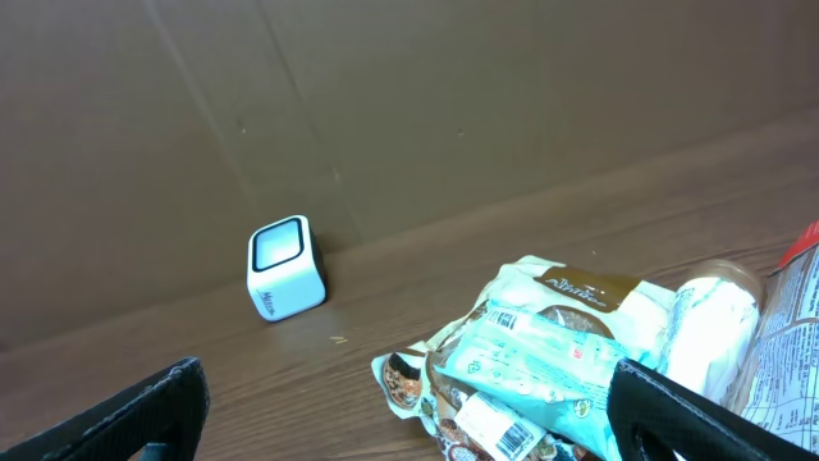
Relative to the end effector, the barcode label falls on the right.
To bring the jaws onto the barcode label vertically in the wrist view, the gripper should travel 156 mm down.
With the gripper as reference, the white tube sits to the right.
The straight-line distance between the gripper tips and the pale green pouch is 208 mm.
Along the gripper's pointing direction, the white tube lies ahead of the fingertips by 130 mm.
